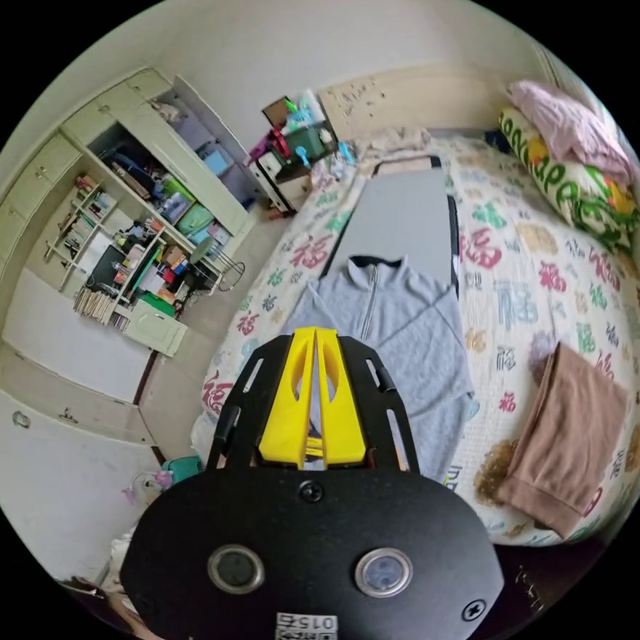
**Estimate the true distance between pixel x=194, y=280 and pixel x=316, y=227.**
about 1.954m

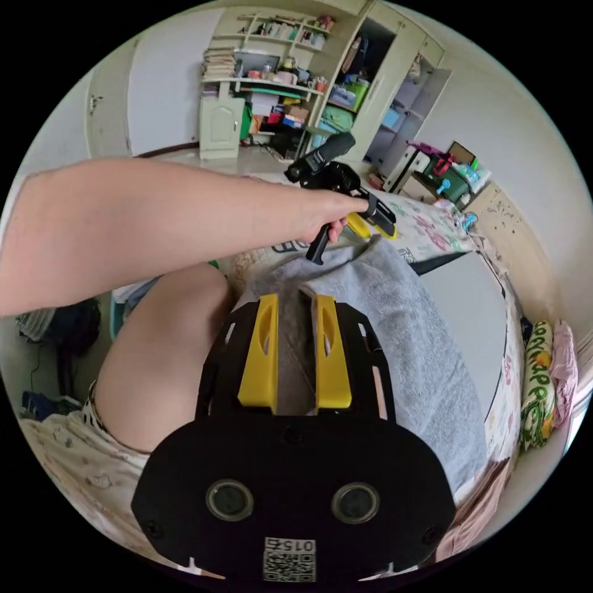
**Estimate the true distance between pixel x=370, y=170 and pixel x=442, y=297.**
about 2.800m

